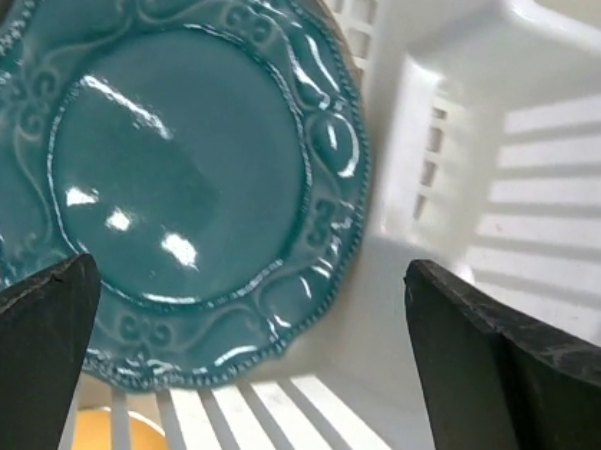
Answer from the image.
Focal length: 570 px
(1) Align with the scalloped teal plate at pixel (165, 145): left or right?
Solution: left
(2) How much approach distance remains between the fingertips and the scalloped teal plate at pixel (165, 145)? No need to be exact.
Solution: approximately 4 in
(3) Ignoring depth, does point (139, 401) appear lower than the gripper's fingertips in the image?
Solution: yes
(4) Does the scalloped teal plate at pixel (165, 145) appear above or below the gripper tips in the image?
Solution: above
